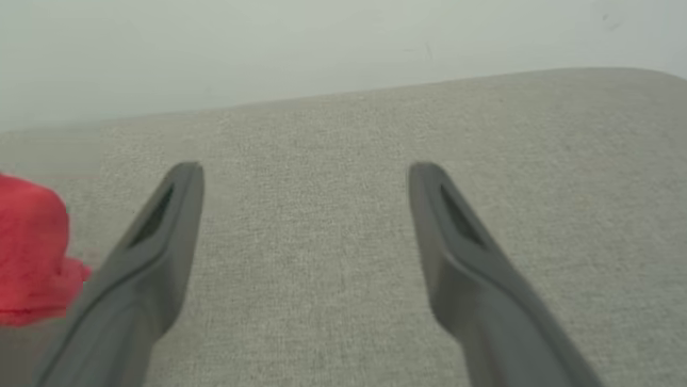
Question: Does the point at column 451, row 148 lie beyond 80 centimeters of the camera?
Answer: no

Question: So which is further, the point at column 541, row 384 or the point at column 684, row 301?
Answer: point at column 684, row 301

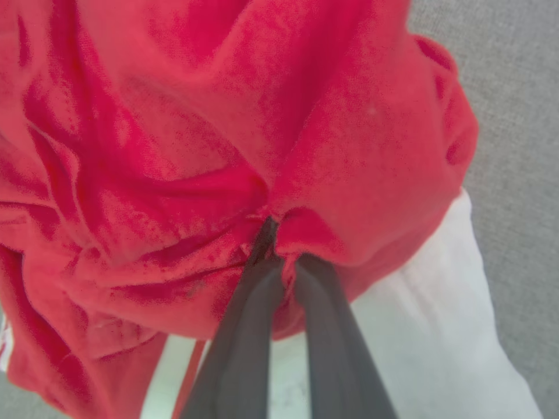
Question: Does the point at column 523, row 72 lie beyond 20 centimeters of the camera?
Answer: no

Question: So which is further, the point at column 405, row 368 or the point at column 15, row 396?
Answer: point at column 15, row 396

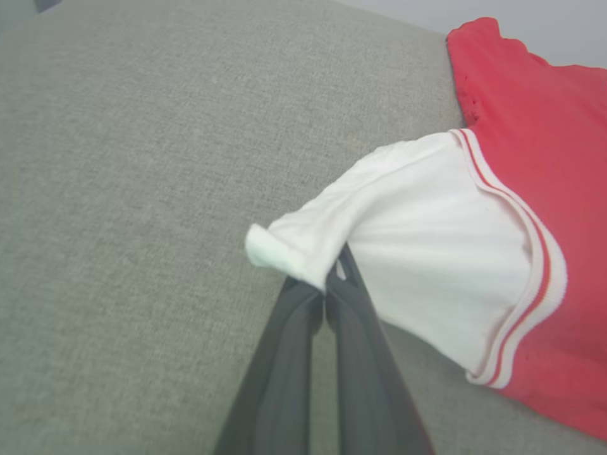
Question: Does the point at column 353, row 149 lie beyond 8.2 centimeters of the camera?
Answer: yes

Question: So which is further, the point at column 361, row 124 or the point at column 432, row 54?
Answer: point at column 432, row 54

